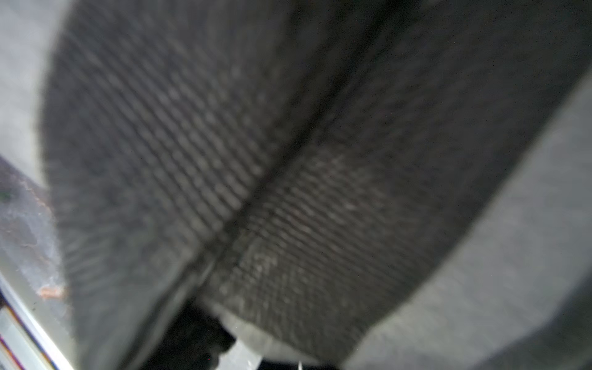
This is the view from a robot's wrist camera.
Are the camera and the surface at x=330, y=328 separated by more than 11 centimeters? no
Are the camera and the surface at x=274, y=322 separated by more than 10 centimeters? no
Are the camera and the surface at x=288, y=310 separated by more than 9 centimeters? no
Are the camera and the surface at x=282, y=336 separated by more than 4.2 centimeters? yes
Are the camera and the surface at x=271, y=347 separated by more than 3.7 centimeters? yes
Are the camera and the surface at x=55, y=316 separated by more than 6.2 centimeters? yes
